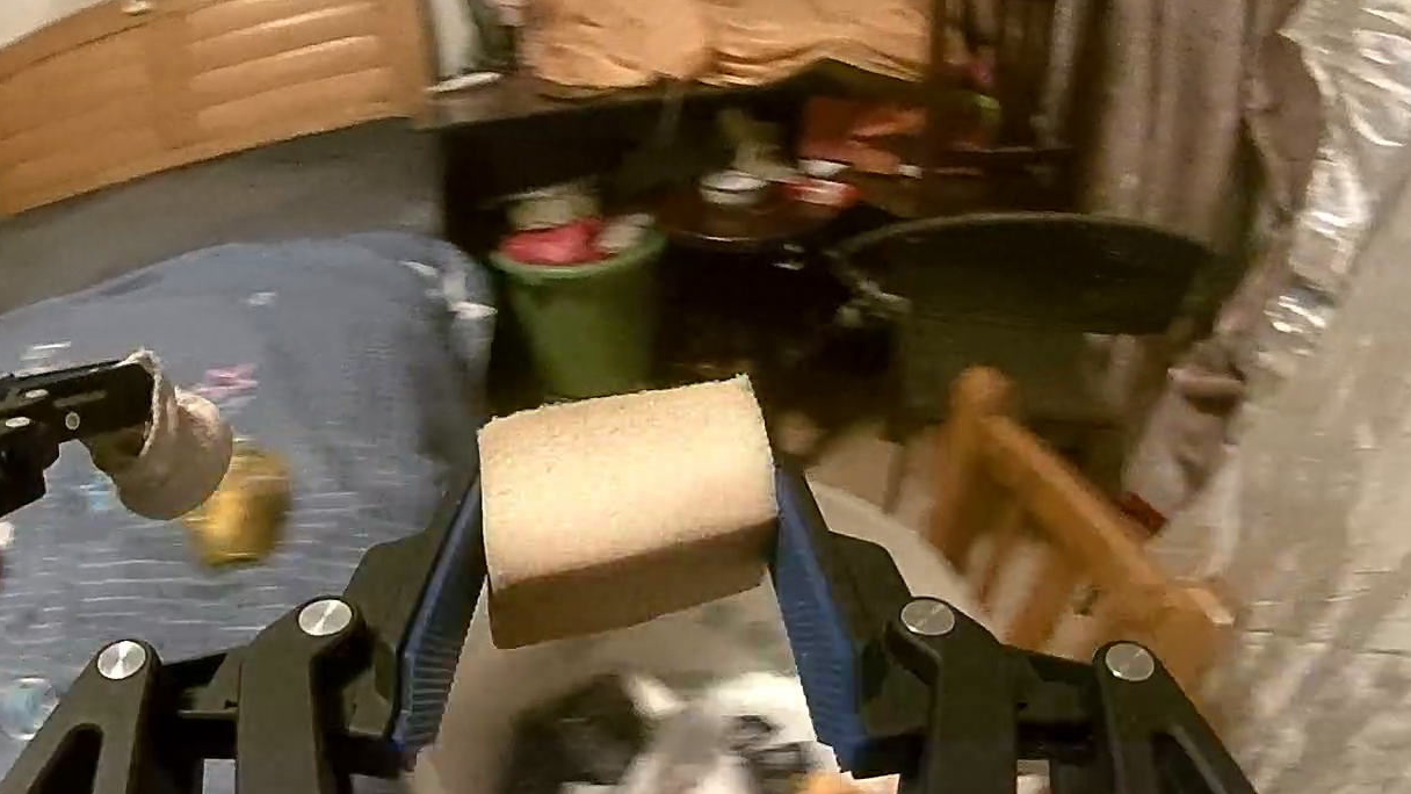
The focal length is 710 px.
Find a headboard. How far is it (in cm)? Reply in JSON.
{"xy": [200, 65], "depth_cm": 164.6}
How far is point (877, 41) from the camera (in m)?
1.159
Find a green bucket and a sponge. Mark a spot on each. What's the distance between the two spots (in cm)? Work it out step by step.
Green bucket: pixel (588, 320), depth ≈ 138.1 cm
Sponge: pixel (623, 512), depth ≈ 10.9 cm
Offset across the image ≈ 7.6 cm
Depth offset = 138.1 - 10.9 = 127.2 cm
Distance = √(offset across the image² + depth offset²) = √(7.6² + 127.2²) = 127.4 cm
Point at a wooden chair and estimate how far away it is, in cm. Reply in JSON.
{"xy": [1047, 495], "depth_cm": 36.5}
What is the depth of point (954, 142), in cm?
109.8
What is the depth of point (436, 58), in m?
1.872
